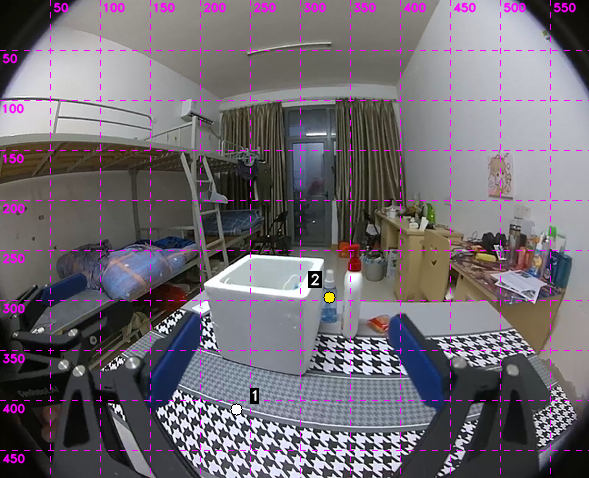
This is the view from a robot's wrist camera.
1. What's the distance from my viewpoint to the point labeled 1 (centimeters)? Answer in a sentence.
As far as I can tell, the point labeled 1 is 27 cm from the camera.
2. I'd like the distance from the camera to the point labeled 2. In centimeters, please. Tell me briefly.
The point labeled 2 sits 50 cm from the camera.
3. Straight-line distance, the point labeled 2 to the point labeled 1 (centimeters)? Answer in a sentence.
Measured in 3D, the distance from the point labeled 2 to the point labeled 1 is 31 cm.
